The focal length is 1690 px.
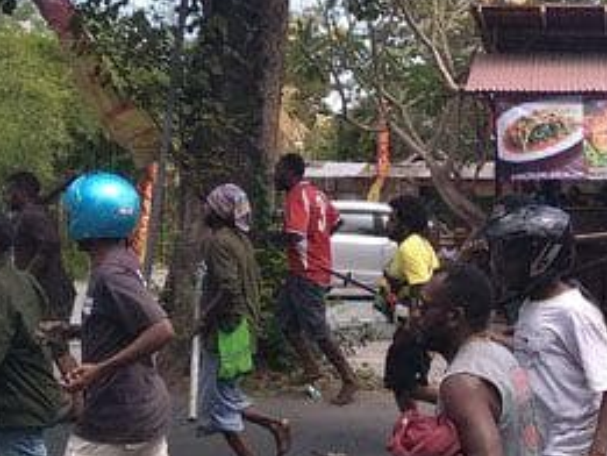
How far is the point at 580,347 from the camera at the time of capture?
5.22m

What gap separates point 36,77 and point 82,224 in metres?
19.0

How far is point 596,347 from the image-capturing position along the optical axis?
5.23m

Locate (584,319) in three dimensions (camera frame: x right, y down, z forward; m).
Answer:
(0.88, 0.29, 5.25)

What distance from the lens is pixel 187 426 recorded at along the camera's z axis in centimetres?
1134

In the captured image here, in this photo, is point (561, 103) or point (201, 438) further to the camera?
point (561, 103)

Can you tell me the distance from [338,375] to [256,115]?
2182 millimetres

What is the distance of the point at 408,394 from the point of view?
6.48 metres

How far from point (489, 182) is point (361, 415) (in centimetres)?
1744

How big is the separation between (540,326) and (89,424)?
159cm

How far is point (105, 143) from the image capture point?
92.8ft

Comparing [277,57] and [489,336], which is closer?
[489,336]

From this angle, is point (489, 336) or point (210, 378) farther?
point (210, 378)

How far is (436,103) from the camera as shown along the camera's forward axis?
102ft

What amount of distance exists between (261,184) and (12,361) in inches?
291

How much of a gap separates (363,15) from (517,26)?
1872 mm

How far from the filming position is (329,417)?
11.9 metres

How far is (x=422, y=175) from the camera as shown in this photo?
31.4 meters

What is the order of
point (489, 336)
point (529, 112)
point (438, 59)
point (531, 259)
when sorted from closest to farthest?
point (489, 336) < point (531, 259) < point (529, 112) < point (438, 59)

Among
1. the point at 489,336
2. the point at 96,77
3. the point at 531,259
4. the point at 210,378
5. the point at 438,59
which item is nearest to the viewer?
the point at 489,336

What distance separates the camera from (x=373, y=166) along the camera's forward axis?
33020mm

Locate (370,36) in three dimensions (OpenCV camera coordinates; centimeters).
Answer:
(107, -302, 2687)

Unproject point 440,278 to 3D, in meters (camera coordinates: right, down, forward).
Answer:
(0.34, 0.13, 4.24)
